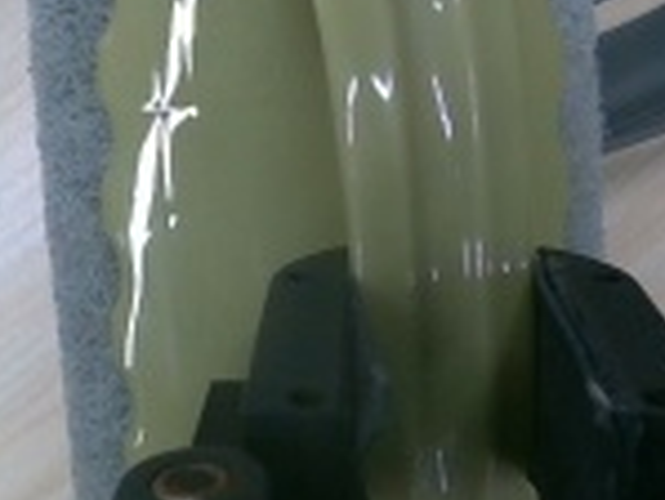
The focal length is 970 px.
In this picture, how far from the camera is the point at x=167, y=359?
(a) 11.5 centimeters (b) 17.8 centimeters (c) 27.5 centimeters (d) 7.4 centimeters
a
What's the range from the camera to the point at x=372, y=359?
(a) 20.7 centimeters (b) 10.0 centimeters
b
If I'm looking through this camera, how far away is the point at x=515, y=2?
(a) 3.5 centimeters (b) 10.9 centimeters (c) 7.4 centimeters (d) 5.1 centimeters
b
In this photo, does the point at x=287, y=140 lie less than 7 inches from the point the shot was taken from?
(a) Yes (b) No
a
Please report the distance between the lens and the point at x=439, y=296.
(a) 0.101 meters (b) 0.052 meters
a
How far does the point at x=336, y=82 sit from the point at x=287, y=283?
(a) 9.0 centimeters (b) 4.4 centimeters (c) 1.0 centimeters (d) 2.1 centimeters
d
